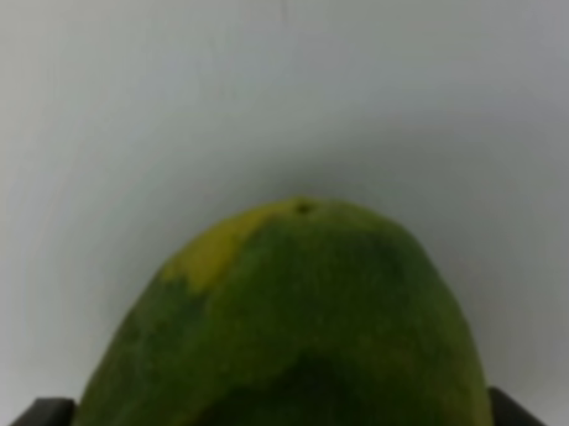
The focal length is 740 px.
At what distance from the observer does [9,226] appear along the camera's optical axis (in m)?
0.14

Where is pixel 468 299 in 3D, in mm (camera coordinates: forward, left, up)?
(138, -33, -16)

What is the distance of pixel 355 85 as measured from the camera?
13.0 centimetres

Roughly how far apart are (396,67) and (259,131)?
2.6cm

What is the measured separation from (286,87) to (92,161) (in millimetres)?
37

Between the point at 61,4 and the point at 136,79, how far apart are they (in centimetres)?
1.7

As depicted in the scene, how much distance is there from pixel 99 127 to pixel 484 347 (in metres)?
0.08

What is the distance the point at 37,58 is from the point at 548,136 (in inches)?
3.49

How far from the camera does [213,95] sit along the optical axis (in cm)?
13.0

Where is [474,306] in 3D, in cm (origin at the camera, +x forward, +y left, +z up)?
(13.8, -3.5, -1.7)

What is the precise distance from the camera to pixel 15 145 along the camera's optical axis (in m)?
0.13

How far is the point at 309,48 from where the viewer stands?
0.421ft

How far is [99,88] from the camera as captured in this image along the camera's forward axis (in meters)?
0.13

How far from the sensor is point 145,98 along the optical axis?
0.13m

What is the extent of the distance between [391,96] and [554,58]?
0.089 ft

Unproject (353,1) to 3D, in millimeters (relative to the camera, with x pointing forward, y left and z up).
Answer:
(127, -11, 35)

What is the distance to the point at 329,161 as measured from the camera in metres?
0.13

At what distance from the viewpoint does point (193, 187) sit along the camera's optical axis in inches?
5.27
